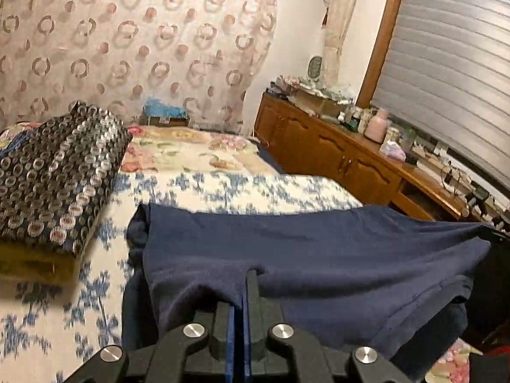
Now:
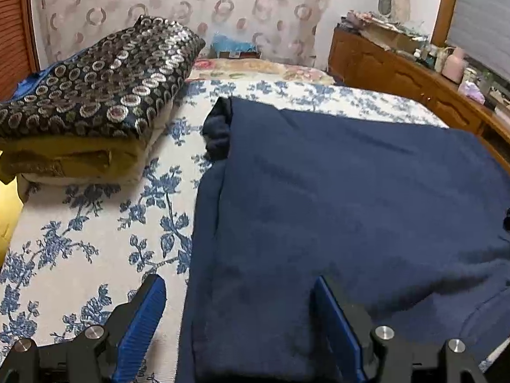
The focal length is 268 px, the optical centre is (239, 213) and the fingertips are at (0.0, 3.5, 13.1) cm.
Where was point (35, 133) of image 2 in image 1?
out of view
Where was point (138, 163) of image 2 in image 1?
[74, 271]
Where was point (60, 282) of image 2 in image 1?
[24, 368]
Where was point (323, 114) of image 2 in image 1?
[232, 213]
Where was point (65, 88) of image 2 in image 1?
[10, 185]
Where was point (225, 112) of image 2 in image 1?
[145, 218]
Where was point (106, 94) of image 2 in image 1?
[47, 210]
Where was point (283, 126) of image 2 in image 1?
[194, 230]
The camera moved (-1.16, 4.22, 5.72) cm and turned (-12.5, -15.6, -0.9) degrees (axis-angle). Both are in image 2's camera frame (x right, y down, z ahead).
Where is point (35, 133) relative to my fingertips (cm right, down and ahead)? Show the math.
Match in image 1: out of view, so can't triangulate
Depth ≈ 16.4 cm
Right of the camera ≈ -16.6 cm
Down from the camera ≈ -6.5 cm
From the fingertips = (right, down, depth) - fingertips = (-16.6, -6.5, 16.4) - (0.0, 3.5, 13.1) = (-16.6, -10.0, 3.3) cm
Between the fingers? no
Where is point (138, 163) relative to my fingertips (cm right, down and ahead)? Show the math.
Match in image 1: (74, 271)
Lens distortion: too large to triangulate
Depth ≈ 19.8 cm
Right of the camera ≈ -8.0 cm
Down from the camera ≈ -4.0 cm
From the fingertips = (right, down, depth) - fingertips = (-8.0, -4.0, 19.8) - (0.0, 3.5, 13.1) = (-8.0, -7.5, 6.7) cm
Between the fingers? no
